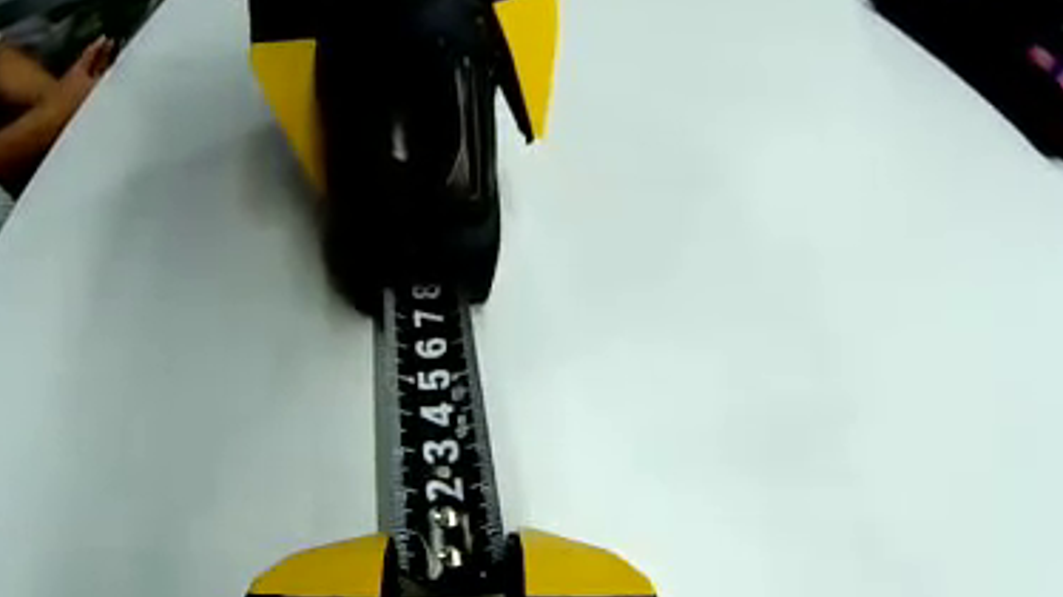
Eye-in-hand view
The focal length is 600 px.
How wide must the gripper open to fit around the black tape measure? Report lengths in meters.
0.024 metres
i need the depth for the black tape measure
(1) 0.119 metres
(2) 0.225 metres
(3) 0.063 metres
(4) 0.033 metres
1
